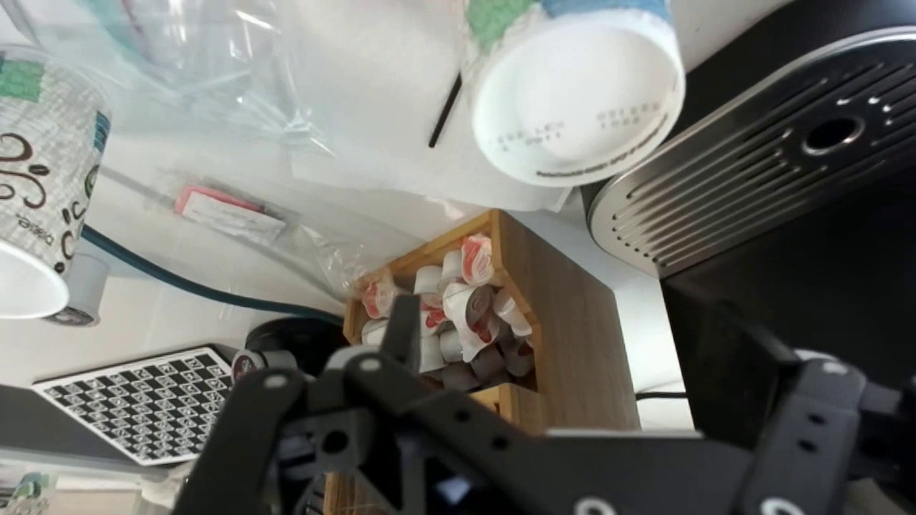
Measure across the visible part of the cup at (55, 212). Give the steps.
Actual size ≈ 12.9 cm
Endpoints: (55, 59), (55, 312)
Apparent size = 312 - 59 = 253 px
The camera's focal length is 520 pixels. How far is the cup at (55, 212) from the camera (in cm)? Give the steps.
Distance from the camera = focal length · actual size / apparent size = 520 · 12.9 / 253 = 26.5 cm
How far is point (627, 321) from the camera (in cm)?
53.4
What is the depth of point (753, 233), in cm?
33.6
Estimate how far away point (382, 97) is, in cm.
29.0
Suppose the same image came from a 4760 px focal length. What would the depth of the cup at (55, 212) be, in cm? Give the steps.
Distance from the camera = focal length · actual size / apparent size = 4760 · 12.9 / 253 = 242.7 cm
